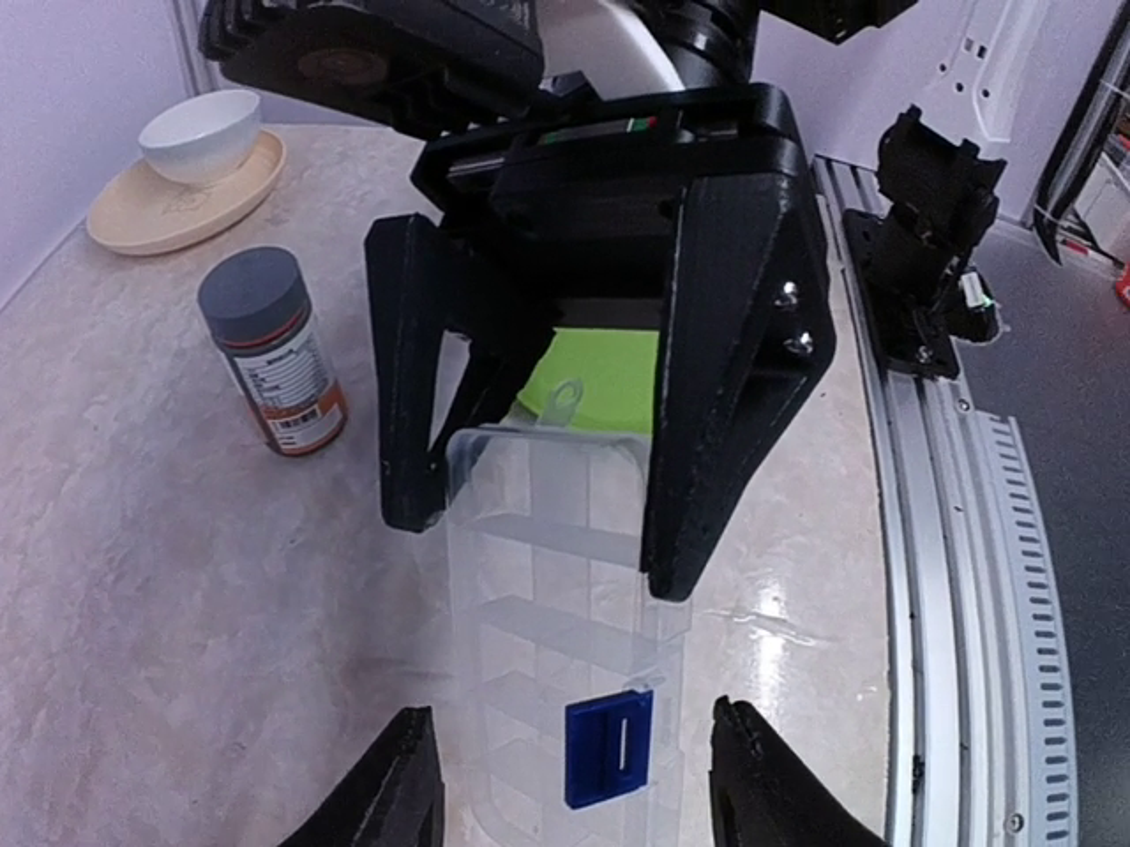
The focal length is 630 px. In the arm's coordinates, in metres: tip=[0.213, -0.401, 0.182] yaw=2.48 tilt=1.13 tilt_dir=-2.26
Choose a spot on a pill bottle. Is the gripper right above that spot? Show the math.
Pill bottle: pixel (253, 299)
Going straight down, the gripper lands at: (568, 751)
Offset right in the picture ≈ -0.136 m
Offset up in the picture ≈ 0.182 m
Picture right, in the arm's axes = (cos(yaw), sin(yaw)) = (cos(2.48), sin(2.48)) = (-0.789, 0.614)
Picture up, in the arm's axes = (-sin(yaw), cos(yaw)) = (-0.614, -0.789)
Move = offset right · picture right + offset up · picture up = -0.136 · (-0.789, 0.614) + 0.182 · (-0.614, -0.789) = (-0.004, -0.227) m
Target = tip + move = (0.213, -0.401) + (-0.004, -0.227) = (0.209, -0.628) m
Length of the move = √((-0.004)² + (-0.227)²) = 0.227 m
Lined up (within 0.02 m)? 0.227 ≥ 0.02, so no
